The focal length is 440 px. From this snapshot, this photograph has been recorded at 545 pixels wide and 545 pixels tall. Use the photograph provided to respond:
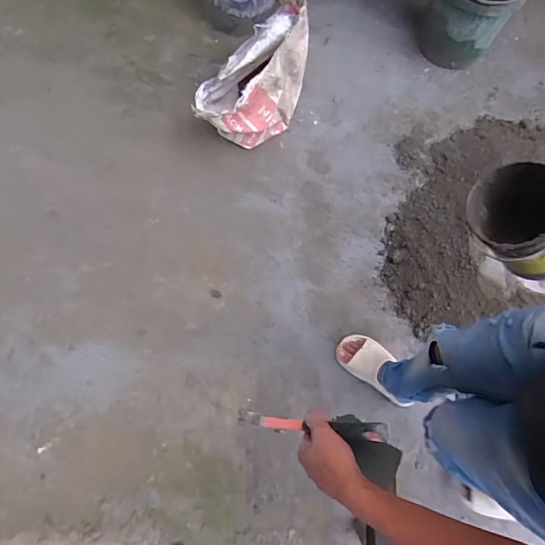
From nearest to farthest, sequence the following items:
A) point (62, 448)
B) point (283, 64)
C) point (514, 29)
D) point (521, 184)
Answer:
point (521, 184)
point (62, 448)
point (283, 64)
point (514, 29)

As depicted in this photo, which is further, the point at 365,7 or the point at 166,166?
the point at 365,7

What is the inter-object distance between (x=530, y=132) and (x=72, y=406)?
159.8 centimetres

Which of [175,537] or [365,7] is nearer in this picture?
[175,537]

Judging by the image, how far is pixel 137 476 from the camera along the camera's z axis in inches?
45.69

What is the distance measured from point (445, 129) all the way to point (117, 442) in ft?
4.563

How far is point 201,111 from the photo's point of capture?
1155 mm

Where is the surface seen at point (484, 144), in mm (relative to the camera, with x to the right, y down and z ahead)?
(687, -416, 1371)

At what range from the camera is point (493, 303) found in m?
1.232

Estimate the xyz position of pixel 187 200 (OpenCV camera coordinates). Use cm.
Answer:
(-26.5, -22.6, 135.0)

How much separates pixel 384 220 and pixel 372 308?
0.285 meters

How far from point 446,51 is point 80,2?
127.0 cm

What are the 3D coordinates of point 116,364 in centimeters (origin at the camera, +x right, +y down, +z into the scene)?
(-42.1, 24.5, 120.7)

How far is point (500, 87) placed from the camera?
1476mm

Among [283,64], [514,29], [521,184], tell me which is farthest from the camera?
[514,29]

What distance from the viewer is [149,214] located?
1307mm

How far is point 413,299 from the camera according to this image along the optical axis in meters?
1.309

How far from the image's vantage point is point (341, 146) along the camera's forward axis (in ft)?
4.768

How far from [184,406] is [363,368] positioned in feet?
1.677

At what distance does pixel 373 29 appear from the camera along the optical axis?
1555 mm

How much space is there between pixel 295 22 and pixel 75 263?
886 millimetres

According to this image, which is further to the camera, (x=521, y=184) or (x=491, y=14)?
(x=491, y=14)

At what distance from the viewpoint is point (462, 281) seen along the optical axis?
1253 millimetres
